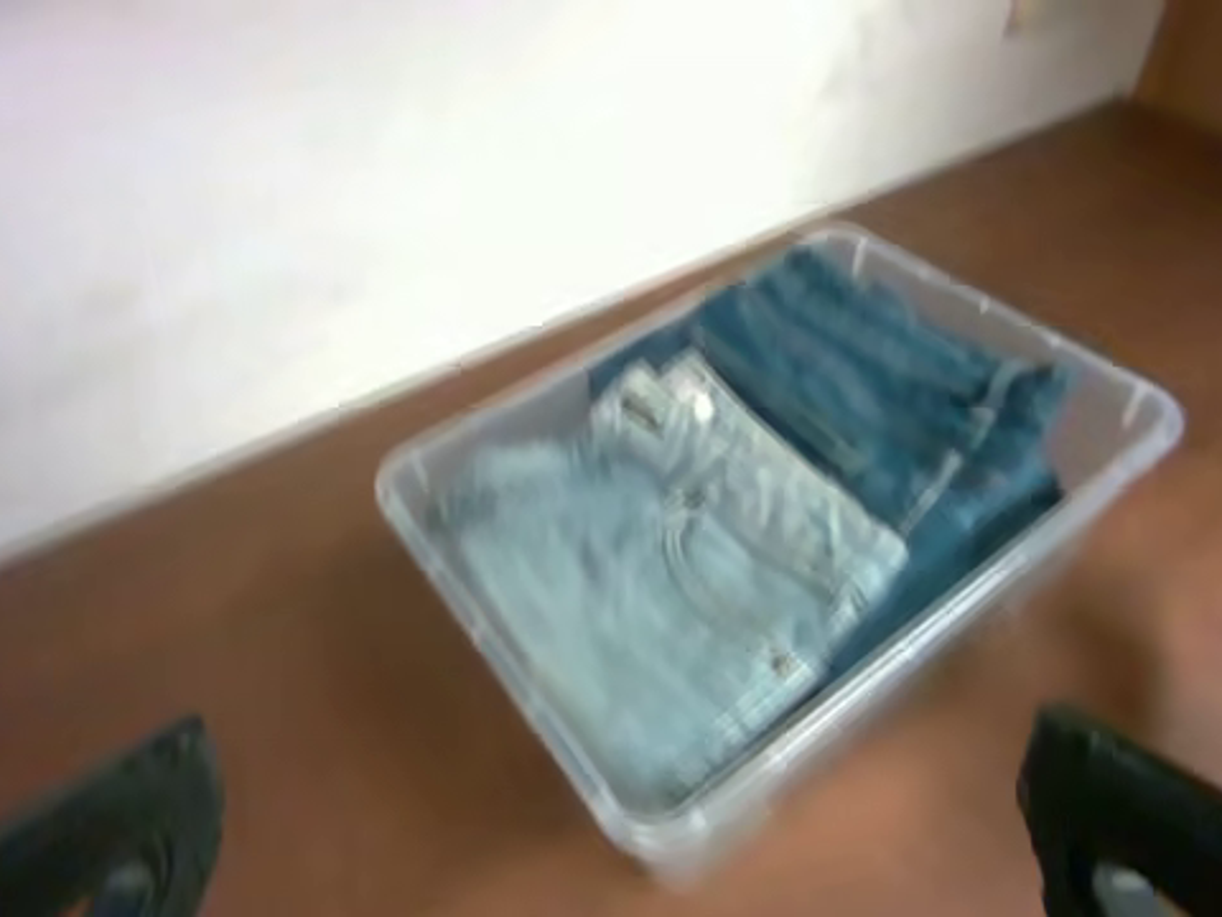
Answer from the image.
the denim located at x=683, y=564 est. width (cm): 18.5
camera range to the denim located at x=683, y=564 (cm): 43.7
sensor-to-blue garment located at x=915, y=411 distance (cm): 48.4
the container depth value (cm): 47.6
